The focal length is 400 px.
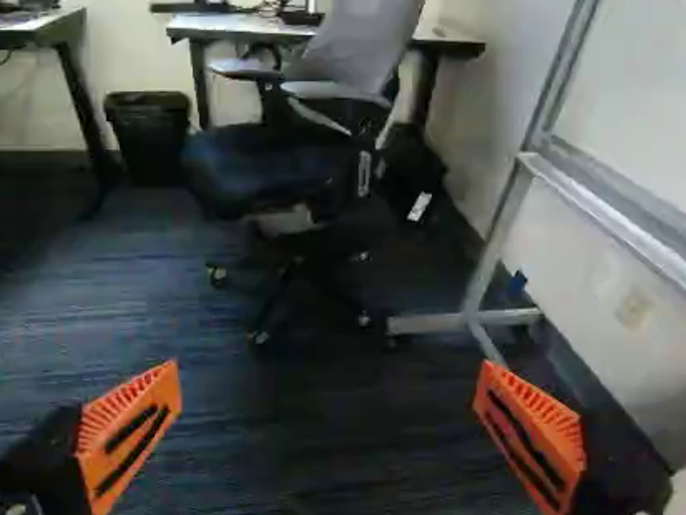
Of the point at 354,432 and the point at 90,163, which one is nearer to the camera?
the point at 354,432

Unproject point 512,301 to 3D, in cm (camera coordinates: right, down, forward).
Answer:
(63.8, 17.1, 153.0)

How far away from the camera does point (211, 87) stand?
6.908 ft

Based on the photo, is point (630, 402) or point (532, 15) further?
point (532, 15)

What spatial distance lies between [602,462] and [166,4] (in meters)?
2.210

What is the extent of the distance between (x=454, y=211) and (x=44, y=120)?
7.195 feet

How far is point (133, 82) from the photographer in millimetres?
1995

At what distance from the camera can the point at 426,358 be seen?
1328mm

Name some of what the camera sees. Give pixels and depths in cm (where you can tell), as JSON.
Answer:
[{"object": "bin", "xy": [150, 133], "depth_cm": 194.9}, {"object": "desk chair", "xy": [328, 80]}]

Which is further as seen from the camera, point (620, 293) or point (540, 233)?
point (540, 233)

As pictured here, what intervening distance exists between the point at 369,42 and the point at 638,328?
39.70 inches

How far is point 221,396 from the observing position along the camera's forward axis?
3.700 ft

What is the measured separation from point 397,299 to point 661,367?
2.620 feet

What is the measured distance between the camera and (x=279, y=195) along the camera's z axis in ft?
3.462

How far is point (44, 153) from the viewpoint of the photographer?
211.7 cm

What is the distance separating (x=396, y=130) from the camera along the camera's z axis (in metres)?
2.360

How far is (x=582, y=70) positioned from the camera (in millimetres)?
853

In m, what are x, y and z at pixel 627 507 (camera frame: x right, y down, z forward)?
(0.078, 0.069, 0.108)
